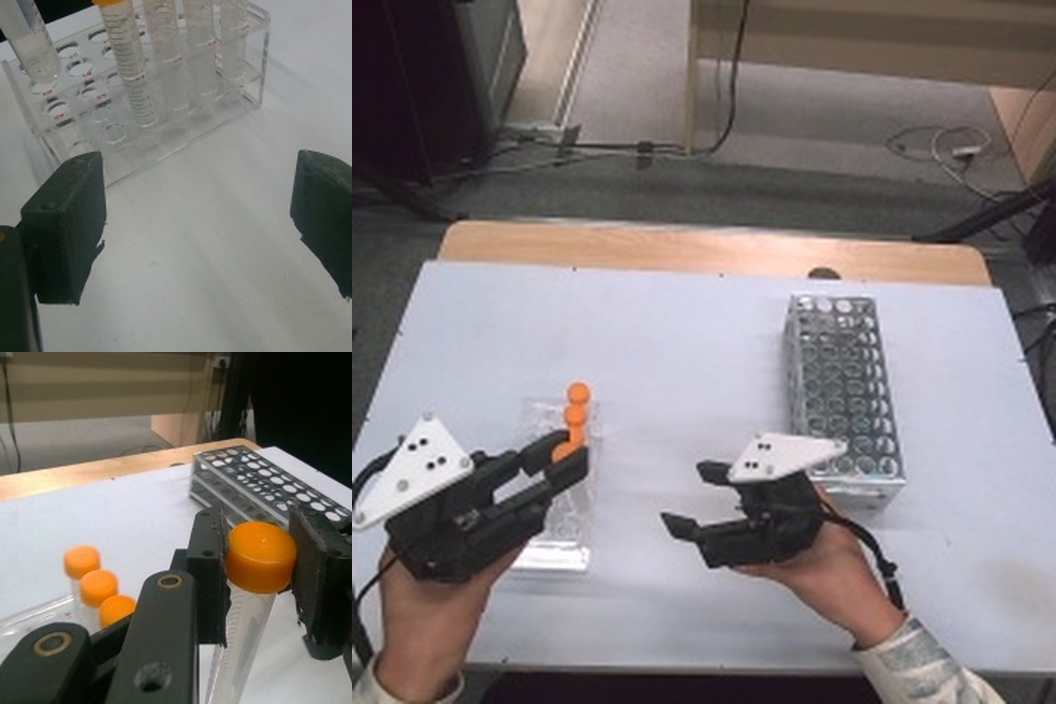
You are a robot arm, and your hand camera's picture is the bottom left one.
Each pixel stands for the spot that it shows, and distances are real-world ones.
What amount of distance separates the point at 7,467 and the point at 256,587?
6.265 ft

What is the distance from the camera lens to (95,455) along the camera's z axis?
2063mm

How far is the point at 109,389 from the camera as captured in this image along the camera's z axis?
62.68 inches

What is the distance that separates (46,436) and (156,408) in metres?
0.851

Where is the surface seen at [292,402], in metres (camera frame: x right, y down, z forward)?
(0.522, -0.563, 1.359)

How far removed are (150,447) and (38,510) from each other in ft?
6.135

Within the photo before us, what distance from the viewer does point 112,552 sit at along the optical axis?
387 mm

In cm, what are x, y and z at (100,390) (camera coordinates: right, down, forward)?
(-35.2, -65.4, 157.6)

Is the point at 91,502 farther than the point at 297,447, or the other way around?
the point at 297,447

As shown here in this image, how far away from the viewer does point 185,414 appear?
1909mm

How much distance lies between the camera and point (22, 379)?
4.582ft

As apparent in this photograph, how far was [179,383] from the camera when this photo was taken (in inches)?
68.56

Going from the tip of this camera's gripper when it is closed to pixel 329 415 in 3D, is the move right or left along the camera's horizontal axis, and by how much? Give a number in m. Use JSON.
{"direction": "right", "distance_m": 0.585}

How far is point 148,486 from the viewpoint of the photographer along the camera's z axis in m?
0.514

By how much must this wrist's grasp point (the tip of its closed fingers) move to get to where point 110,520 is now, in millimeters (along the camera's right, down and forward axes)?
(-111, -17, 327)

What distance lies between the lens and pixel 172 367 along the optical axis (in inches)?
65.71

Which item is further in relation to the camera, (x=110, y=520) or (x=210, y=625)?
(x=110, y=520)

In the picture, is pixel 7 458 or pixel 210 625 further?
pixel 7 458

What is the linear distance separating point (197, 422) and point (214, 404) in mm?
157

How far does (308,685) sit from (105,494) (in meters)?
0.359

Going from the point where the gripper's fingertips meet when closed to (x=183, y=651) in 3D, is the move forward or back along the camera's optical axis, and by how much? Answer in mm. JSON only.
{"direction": "back", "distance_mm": 57}

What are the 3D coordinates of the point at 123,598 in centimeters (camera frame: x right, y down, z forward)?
(-2.8, 3.9, 18.1)

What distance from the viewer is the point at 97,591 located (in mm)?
185

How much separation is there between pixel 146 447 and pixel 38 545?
1923mm

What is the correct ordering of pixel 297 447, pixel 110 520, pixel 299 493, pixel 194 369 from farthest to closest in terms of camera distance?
pixel 194 369
pixel 297 447
pixel 110 520
pixel 299 493

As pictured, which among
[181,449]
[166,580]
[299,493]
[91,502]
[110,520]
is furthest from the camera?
[181,449]

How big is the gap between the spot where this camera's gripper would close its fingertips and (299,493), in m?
0.322
